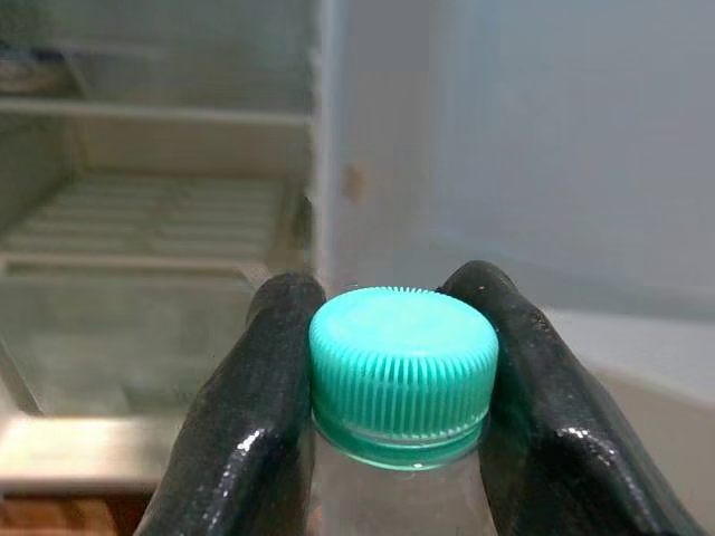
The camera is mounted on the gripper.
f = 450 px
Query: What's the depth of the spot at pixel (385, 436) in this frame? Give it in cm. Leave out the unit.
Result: 6.4
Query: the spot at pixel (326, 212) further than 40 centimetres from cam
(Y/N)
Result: N.
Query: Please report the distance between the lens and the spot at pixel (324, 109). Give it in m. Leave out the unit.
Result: 0.175
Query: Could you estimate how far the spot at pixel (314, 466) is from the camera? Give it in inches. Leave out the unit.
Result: 2.7
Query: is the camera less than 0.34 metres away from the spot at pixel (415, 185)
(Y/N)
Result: Y.
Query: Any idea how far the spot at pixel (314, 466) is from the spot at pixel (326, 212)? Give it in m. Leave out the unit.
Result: 0.141
